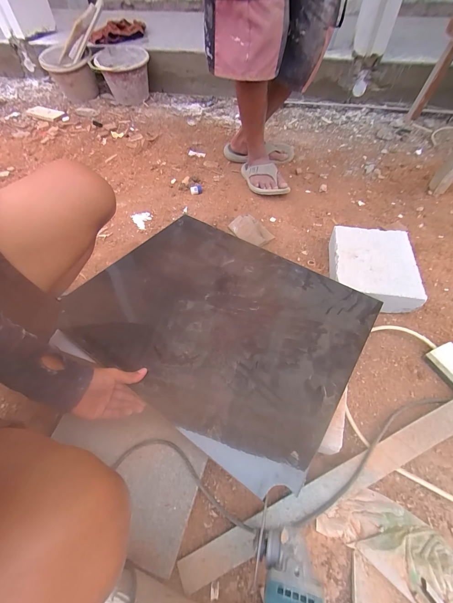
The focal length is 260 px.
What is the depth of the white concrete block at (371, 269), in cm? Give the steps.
Endpoints: (329, 275), (420, 275)
Real span: about 24.5 cm
Apparent span = 420 - 329 = 91 px
Depth = focal length * real span / apparent span = 260 * 24.5 / 91 = 70.0 cm
